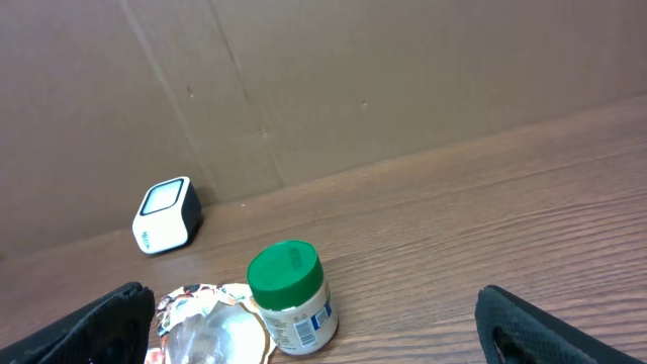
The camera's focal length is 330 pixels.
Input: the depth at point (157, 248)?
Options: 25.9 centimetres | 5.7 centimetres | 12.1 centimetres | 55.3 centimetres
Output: 55.3 centimetres
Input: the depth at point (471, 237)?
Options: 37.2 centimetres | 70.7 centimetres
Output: 37.2 centimetres
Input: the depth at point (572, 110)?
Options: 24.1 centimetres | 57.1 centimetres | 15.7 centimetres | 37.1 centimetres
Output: 57.1 centimetres
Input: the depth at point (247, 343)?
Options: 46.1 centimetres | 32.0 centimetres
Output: 32.0 centimetres
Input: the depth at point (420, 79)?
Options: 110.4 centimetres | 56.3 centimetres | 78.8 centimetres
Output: 56.3 centimetres
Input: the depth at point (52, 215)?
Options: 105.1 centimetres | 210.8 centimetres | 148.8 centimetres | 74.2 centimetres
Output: 74.2 centimetres
